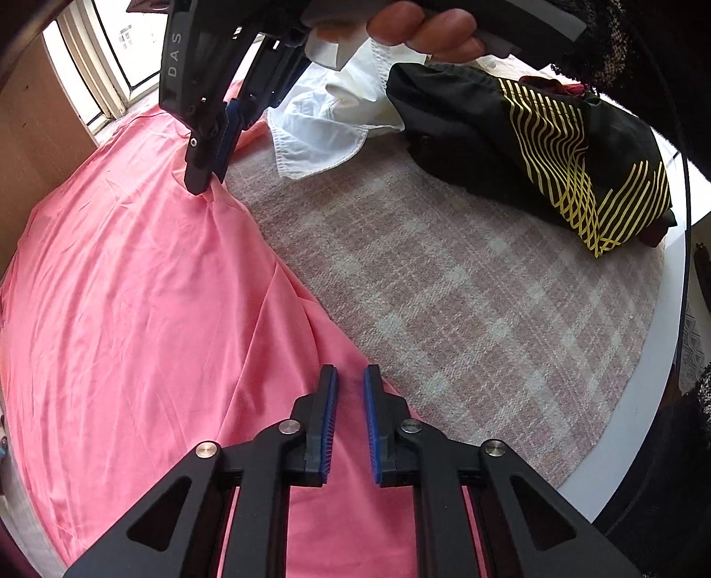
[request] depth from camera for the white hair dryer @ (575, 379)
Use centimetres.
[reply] not visible
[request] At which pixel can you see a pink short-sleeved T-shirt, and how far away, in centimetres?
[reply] (133, 311), 14.3 cm
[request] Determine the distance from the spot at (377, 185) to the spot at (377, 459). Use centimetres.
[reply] approx. 16.5 cm
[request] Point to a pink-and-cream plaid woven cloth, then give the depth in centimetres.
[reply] (467, 289), 15.0 cm
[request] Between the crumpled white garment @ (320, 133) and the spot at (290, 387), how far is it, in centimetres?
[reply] approx. 16.5 cm
